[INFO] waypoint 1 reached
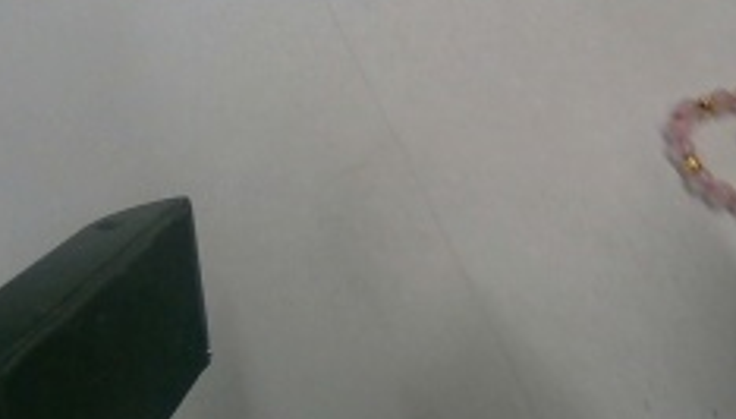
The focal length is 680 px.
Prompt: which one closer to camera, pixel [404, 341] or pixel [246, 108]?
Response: pixel [404, 341]

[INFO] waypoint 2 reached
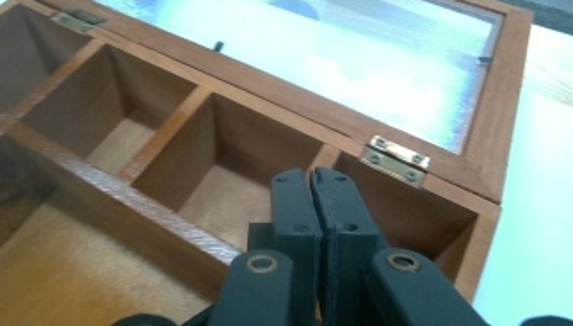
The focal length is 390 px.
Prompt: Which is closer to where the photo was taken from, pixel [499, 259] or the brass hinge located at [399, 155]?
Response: the brass hinge located at [399, 155]

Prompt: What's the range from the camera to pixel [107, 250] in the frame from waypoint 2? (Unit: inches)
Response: roughly 7.1 inches

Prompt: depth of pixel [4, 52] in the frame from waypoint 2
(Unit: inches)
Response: roughly 8.1 inches

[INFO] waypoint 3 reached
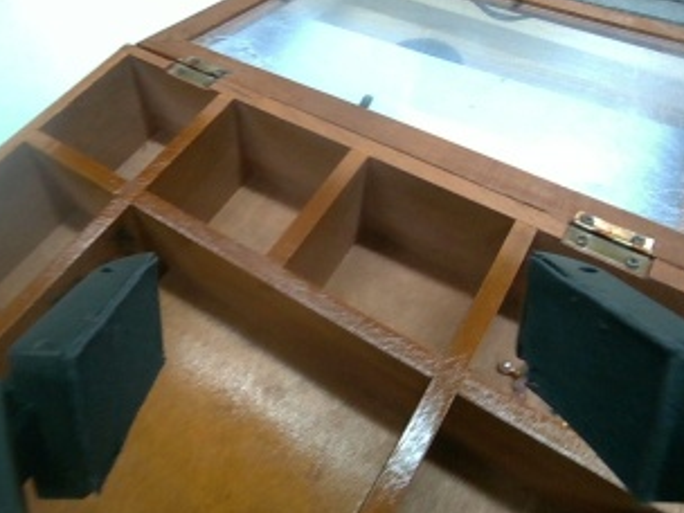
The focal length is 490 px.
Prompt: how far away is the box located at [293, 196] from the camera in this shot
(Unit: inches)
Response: roughly 9.0 inches

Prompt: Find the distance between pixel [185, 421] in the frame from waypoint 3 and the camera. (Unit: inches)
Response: roughly 7.1 inches

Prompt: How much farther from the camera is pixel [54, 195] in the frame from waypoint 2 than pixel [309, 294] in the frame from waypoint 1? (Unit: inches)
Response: 2.3 inches

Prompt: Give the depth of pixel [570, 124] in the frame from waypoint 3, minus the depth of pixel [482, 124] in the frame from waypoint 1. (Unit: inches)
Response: 4.3 inches

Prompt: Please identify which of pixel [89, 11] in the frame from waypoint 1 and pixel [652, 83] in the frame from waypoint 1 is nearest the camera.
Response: pixel [652, 83] in the frame from waypoint 1

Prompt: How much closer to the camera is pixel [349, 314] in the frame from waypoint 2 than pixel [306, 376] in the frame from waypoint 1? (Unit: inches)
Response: 2.0 inches

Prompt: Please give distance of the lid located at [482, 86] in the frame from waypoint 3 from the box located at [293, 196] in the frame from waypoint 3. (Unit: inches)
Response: roughly 4.9 inches

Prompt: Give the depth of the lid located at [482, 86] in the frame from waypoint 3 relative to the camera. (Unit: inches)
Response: roughly 10.7 inches

